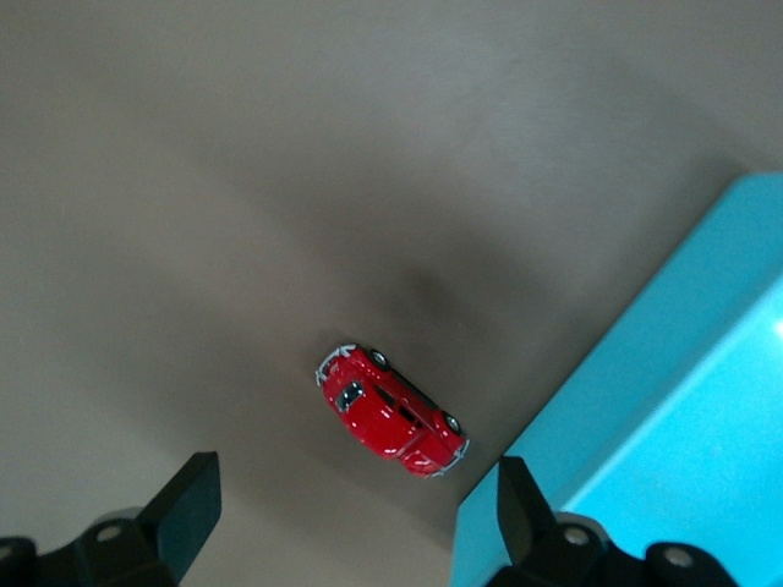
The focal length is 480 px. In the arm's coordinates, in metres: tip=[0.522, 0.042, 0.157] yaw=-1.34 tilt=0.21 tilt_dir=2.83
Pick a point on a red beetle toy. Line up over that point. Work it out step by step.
Red beetle toy: pixel (392, 410)
Going straight down, the gripper lands at: (401, 316)
Error right in the image: about -0.004 m
Error up in the image: about -0.051 m
Image right, in the arm's axes = (cos(yaw), sin(yaw)) = (cos(-1.34), sin(-1.34)) = (0.229, -0.973)
Image up, in the arm's axes = (-sin(yaw), cos(yaw)) = (0.973, 0.229)
Move = error right * image right + error up * image up = -0.004 * (0.229, -0.973) + (-0.051) * (0.973, 0.229) = (-0.051, -0.008) m
New position = tip + move = (0.522, 0.042) + (-0.051, -0.008) = (0.471, 0.034) m
Distance to move = sqrt((-0.051)^2 + (-0.008)^2) = 0.052 m
Lined up before the move (within 0.02 m)? 0.052 >= 0.02, so no
